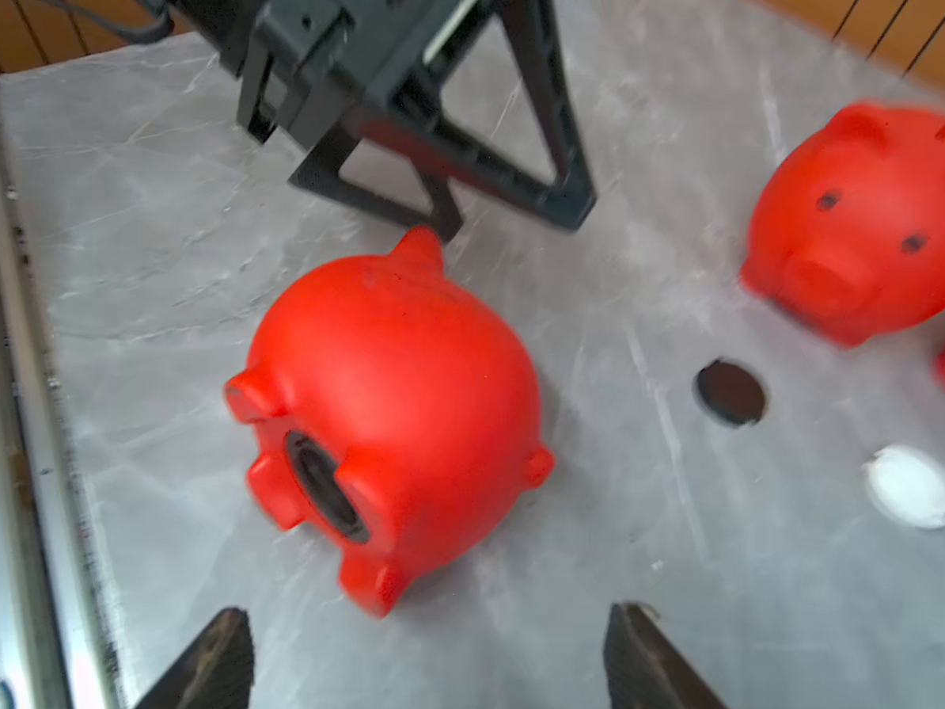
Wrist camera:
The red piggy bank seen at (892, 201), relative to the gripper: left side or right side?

right

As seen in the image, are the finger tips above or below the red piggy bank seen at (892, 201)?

below

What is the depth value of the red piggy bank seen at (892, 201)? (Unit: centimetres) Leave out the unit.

23.9

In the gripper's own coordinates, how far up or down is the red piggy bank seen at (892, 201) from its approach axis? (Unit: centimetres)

up: 3.0

